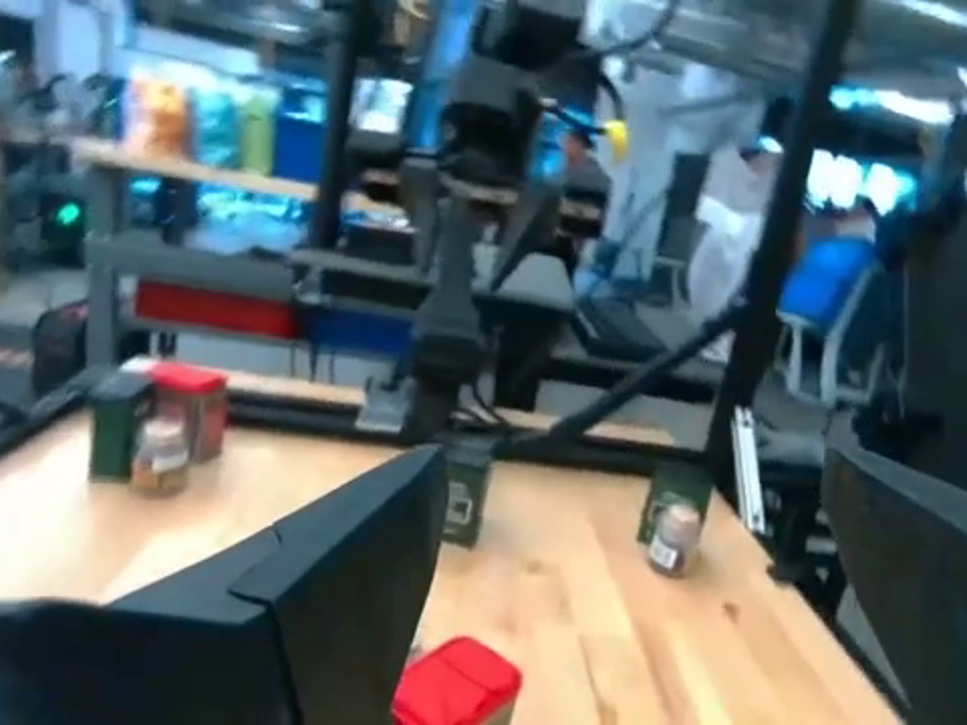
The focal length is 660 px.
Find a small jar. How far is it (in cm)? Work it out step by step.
Position in the image: (160, 462)
Opposite edges: (161, 419), (161, 496)
Size in pixels = 496 - 419 = 77 px
Physical size ~ 6.6 cm
Depth = focal length * physical size / size in pixels = 660 * 6.6 / 77 = 56.6 cm
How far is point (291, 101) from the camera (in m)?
2.165
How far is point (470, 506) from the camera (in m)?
0.567
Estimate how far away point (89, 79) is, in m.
3.600
